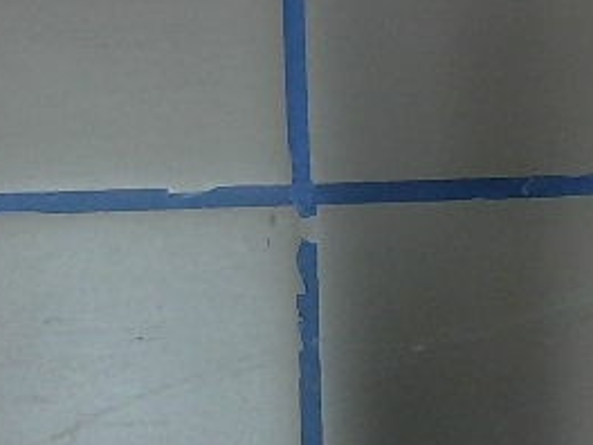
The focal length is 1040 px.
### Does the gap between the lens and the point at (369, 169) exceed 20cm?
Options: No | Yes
Yes

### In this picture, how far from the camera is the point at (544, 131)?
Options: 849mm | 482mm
482mm

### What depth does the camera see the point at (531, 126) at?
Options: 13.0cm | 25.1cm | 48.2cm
48.2cm

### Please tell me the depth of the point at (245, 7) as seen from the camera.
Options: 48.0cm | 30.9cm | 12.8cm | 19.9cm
48.0cm

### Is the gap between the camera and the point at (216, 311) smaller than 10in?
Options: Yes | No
No

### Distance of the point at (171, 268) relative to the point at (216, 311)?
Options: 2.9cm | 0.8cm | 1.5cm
2.9cm

